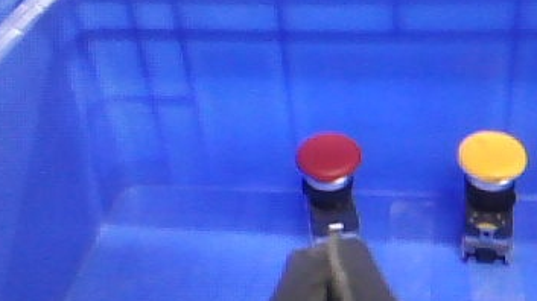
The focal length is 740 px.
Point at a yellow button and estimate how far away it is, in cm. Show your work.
Pixel: (492, 158)
Endpoints: (458, 157), (527, 157)
Apparent size = 527 − 458 = 69 px
Real size ≈ 3.5 cm
Distance from the camera = focal length × real size ÷ apparent size = 740 × 3.5 ÷ 69 = 37.5 cm
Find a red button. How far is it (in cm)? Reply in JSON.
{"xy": [329, 158], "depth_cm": 39.7}
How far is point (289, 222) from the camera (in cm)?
44.9
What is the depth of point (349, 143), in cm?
40.3
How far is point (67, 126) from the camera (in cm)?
41.6
